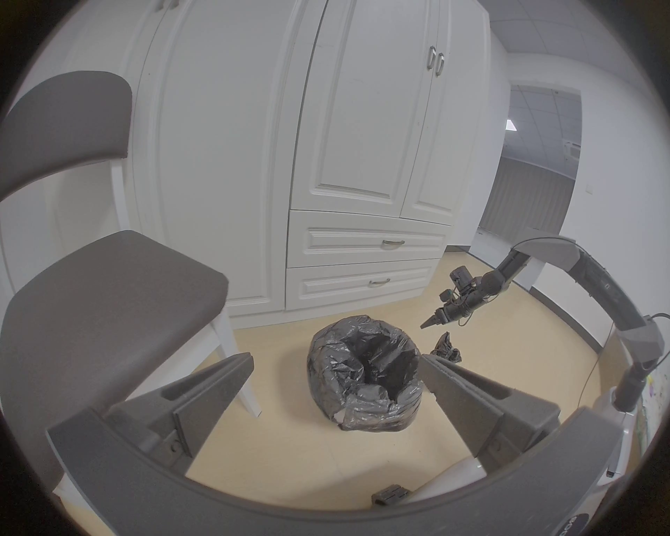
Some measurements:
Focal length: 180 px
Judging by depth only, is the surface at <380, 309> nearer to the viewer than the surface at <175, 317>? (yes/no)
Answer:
No
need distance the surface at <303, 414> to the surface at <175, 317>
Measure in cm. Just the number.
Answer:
46
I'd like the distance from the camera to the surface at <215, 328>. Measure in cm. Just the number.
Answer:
19
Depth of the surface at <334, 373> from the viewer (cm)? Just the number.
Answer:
31
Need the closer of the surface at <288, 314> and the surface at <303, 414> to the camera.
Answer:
surface at <303, 414>
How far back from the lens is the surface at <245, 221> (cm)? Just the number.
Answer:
43
